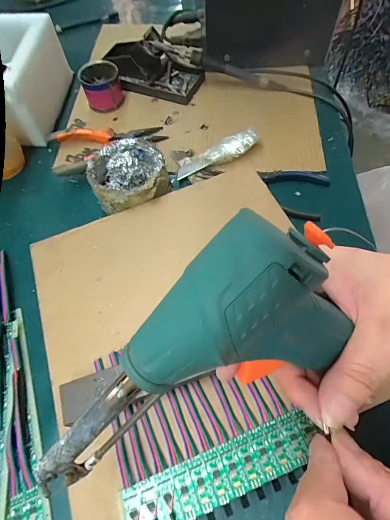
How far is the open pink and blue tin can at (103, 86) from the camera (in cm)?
47.0
